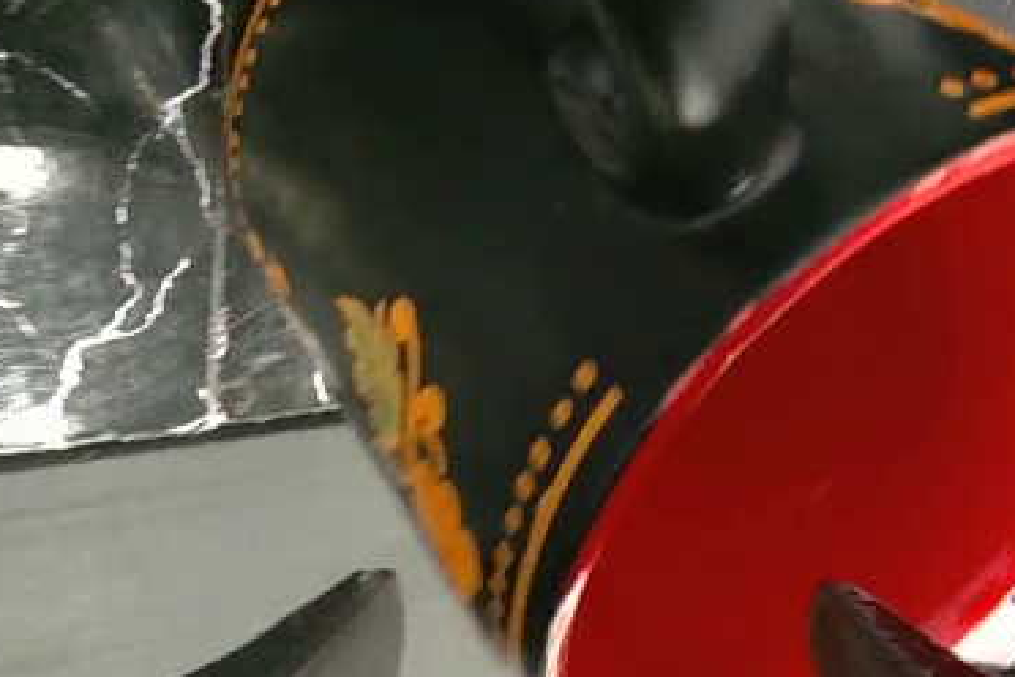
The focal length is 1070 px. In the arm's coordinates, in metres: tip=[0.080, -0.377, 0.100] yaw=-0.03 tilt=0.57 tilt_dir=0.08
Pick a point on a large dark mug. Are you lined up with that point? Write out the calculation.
Large dark mug: at (727, 274)
Spot straight below the gripper: (604, 612)
Error right in the picture ≈ 0.003 m
Error up in the picture ≈ 0.066 m
Picture right, in the arm's axes = (cos(yaw), sin(yaw)) = (cos(-0.03), sin(-0.03)) = (1.000, -0.030)
Picture up, in the arm's axes = (-sin(yaw), cos(yaw)) = (0.030, 1.000)
Move = error right · picture right + error up · picture up = 0.003 · (1.000, -0.030) + 0.066 · (0.030, 1.000) = (0.005, 0.066) m
Target = tip + move = (0.080, -0.377) + (0.005, 0.066) = (0.085, -0.311) m
Length of the move = √(0.005² + 0.066²) = 0.066 m
Lined up (within 0.02 m)? 0.066 ≥ 0.02, so no
